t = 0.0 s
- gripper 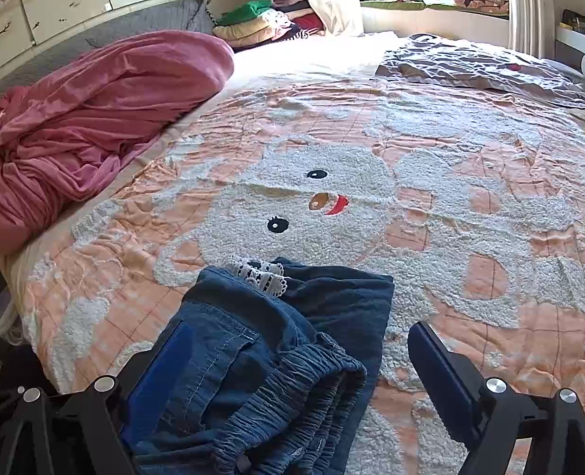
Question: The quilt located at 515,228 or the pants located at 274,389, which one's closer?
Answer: the pants

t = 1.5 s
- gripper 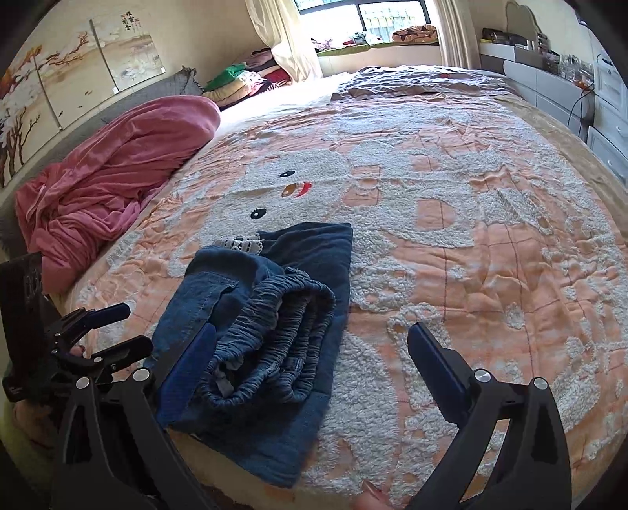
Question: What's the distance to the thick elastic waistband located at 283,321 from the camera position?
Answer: roughly 155 mm

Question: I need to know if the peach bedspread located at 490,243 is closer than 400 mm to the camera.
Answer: yep

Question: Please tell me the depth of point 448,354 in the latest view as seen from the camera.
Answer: roughly 78 mm

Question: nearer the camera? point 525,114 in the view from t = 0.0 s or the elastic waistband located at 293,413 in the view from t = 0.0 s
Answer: the elastic waistband located at 293,413 in the view from t = 0.0 s

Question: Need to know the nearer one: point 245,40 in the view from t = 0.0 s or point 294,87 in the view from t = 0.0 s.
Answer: point 294,87 in the view from t = 0.0 s

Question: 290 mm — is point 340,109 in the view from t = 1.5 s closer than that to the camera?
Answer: nope

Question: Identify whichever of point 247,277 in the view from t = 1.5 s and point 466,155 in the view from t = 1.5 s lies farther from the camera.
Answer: point 466,155 in the view from t = 1.5 s

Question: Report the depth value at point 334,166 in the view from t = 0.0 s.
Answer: roughly 428 mm

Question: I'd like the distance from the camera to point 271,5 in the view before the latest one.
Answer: roughly 1763 mm

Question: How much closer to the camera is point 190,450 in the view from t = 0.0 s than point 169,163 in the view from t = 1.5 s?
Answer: 607 mm

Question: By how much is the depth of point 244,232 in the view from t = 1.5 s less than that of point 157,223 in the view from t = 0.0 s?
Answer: 94 mm

